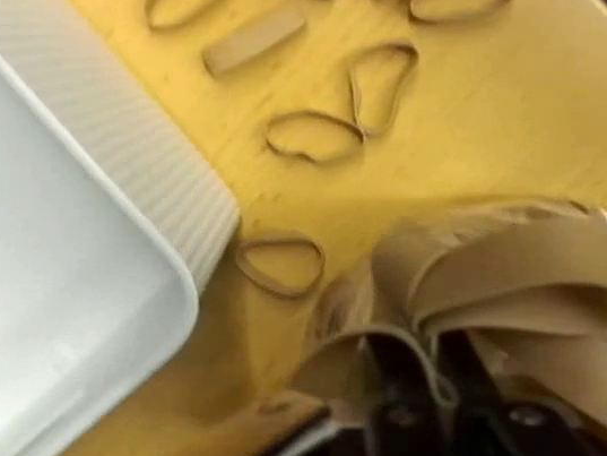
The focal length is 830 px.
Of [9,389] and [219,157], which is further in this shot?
[9,389]

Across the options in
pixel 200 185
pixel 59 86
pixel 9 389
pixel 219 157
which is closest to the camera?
pixel 59 86

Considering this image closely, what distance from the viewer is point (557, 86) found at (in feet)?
1.404

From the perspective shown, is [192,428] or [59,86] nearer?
[59,86]

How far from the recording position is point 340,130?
446 millimetres

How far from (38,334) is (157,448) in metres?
0.101

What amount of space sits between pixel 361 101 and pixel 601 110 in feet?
0.397

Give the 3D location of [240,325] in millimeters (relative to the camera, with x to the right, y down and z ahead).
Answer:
(-37, 57, 479)

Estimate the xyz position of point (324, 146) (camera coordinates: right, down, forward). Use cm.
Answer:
(1.1, -4.3, 44.9)

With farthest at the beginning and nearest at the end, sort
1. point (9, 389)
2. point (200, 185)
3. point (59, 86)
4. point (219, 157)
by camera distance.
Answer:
point (9, 389) → point (219, 157) → point (200, 185) → point (59, 86)

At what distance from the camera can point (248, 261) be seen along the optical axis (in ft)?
1.540

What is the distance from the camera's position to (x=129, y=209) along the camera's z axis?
11.68 inches

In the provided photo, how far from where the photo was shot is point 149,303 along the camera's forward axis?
47.4cm

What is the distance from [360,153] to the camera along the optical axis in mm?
448

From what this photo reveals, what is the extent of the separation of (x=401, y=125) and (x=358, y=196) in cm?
4.4

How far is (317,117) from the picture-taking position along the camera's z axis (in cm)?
44.6

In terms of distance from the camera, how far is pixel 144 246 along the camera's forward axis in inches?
18.54

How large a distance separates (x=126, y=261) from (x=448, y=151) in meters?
0.191

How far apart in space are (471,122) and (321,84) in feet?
0.264

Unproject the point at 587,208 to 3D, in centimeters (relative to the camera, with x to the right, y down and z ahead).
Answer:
(14.8, -0.9, 44.0)

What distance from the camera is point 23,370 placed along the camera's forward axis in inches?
19.70
